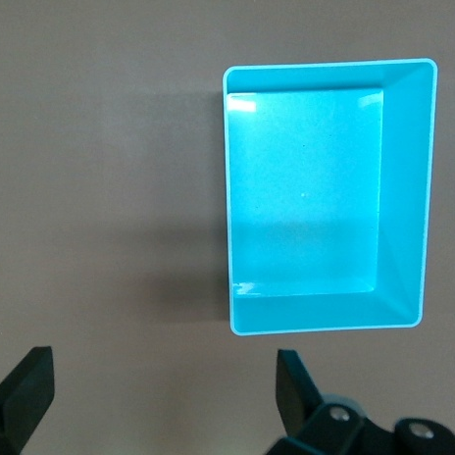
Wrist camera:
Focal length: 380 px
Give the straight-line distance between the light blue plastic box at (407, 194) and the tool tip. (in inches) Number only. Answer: 17.3
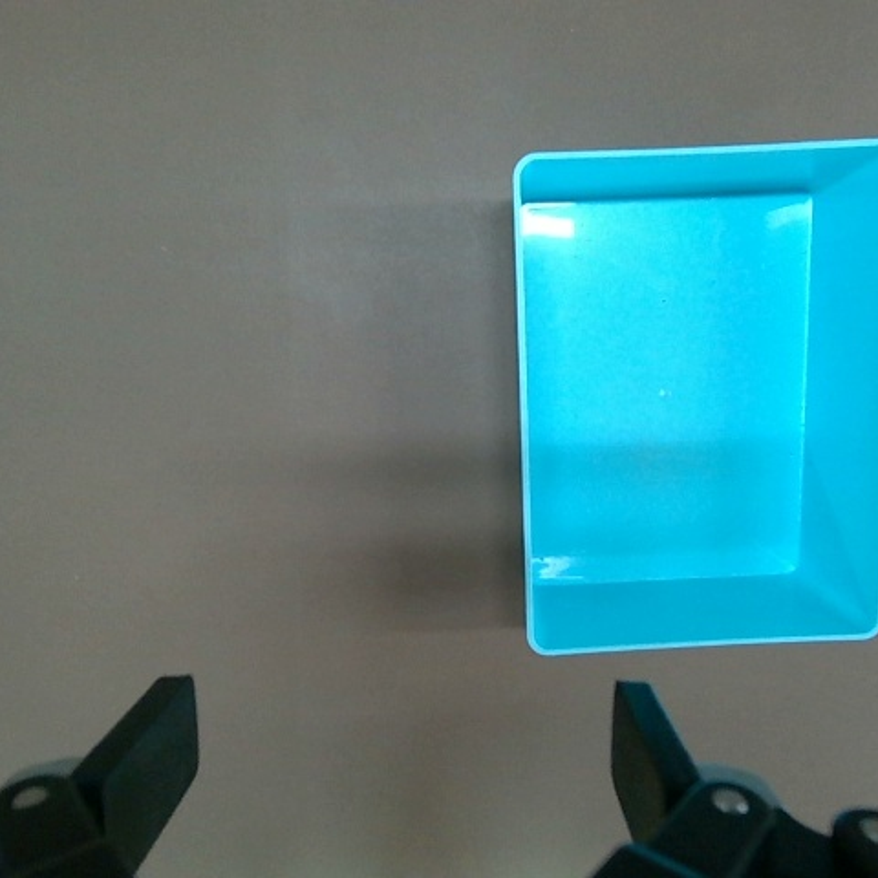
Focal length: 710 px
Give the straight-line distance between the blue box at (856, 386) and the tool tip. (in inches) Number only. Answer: 17.4
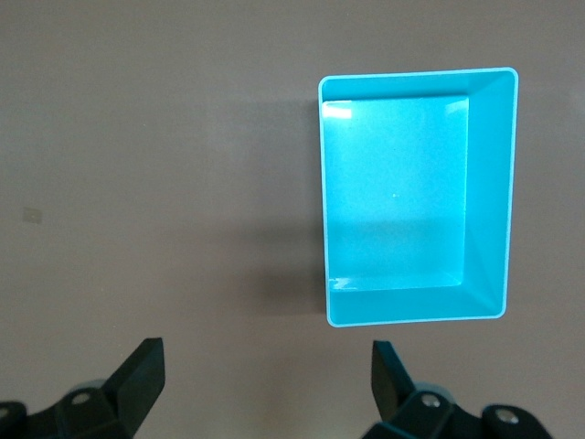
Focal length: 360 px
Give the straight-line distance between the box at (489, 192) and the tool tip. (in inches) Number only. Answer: 17.3
